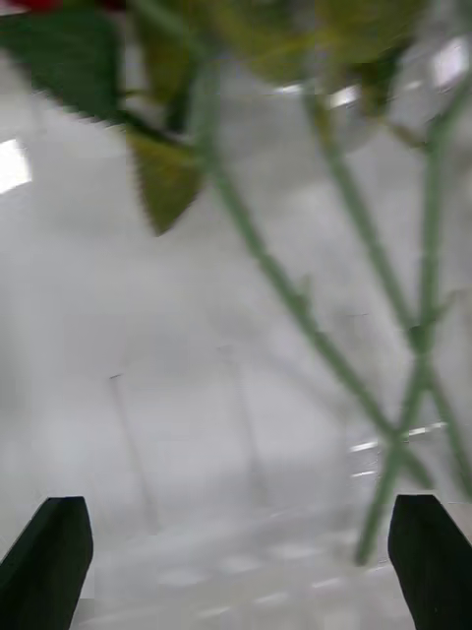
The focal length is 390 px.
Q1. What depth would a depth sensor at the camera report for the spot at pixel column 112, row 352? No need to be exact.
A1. Seen from the camera, the spot at pixel column 112, row 352 lies at a depth of 168 mm.

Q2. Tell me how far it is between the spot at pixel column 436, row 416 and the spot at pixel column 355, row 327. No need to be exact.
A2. Measured in 3D, the distance from the spot at pixel column 436, row 416 to the spot at pixel column 355, row 327 is 55 mm.

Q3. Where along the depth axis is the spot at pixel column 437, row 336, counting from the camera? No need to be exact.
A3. Relative to the camera, the spot at pixel column 437, row 336 sits at a depth of 171 mm.

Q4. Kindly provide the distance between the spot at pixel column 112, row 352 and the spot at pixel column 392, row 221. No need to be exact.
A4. Measured point to point, the spot at pixel column 112, row 352 and the spot at pixel column 392, row 221 are 134 mm apart.

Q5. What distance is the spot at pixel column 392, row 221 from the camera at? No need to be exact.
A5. The z-distance from the camera to the spot at pixel column 392, row 221 is 167 mm.

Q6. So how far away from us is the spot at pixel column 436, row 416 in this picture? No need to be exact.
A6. The spot at pixel column 436, row 416 lies at roughly 172 mm from the camera.

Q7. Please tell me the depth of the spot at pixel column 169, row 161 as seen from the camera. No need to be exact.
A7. The depth of the spot at pixel column 169, row 161 is 155 mm.

